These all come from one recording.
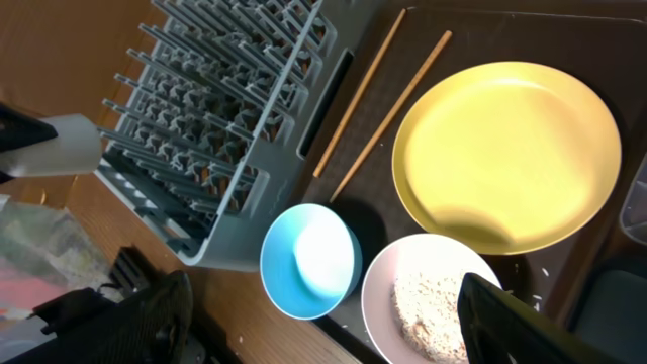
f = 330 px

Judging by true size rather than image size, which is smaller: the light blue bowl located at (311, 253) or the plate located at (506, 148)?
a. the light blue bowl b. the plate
a. the light blue bowl
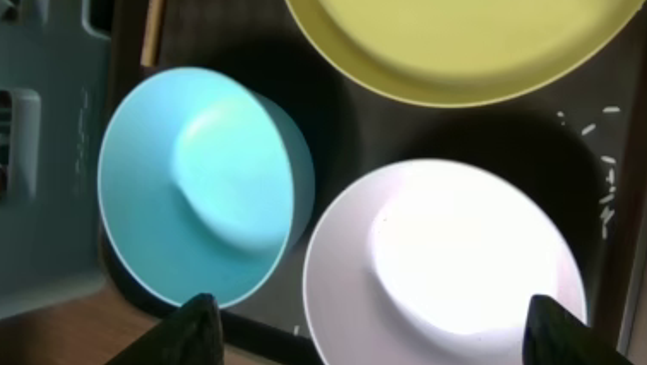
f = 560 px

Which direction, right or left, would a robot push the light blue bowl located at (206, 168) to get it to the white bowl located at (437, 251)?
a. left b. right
b. right
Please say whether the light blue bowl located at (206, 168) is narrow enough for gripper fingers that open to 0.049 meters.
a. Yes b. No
b. No
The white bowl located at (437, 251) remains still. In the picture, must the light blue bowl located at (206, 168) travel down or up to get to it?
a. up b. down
b. down
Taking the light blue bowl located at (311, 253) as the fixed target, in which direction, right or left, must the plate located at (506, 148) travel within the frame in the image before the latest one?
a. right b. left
b. left
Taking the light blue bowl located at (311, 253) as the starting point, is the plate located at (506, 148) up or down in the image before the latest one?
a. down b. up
b. up
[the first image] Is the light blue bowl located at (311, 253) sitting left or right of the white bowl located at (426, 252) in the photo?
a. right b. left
b. left
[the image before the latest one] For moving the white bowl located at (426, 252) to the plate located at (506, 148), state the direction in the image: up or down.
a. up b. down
a. up
